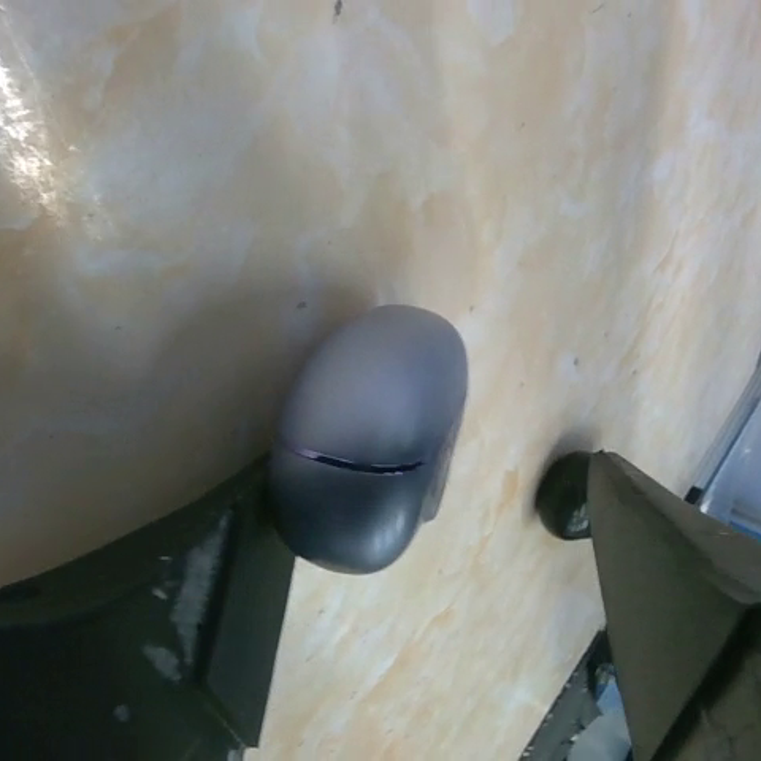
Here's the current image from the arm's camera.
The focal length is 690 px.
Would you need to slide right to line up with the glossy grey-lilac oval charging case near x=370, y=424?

Nope

